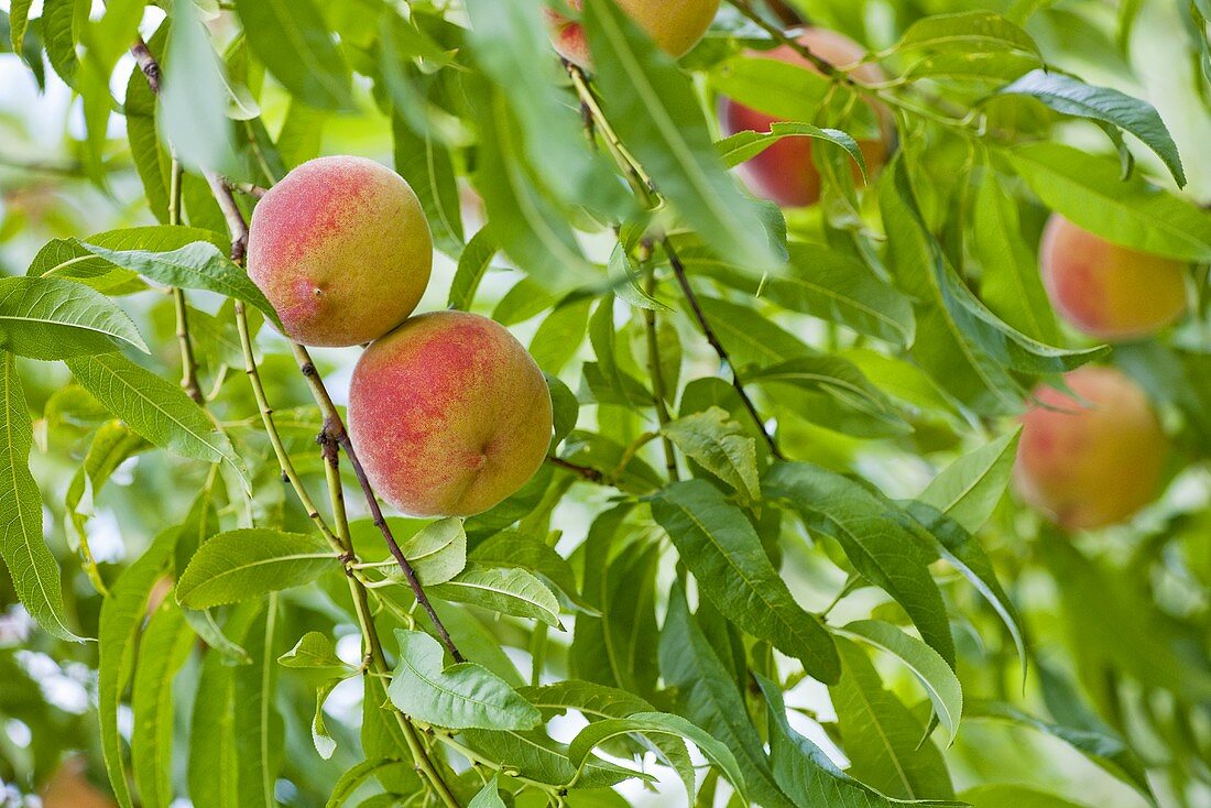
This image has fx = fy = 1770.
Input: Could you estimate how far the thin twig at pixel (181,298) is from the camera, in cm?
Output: 63.5
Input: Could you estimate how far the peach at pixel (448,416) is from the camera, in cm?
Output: 57.7
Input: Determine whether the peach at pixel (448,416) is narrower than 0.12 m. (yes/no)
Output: Yes.
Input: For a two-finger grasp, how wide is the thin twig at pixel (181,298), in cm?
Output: 0.4
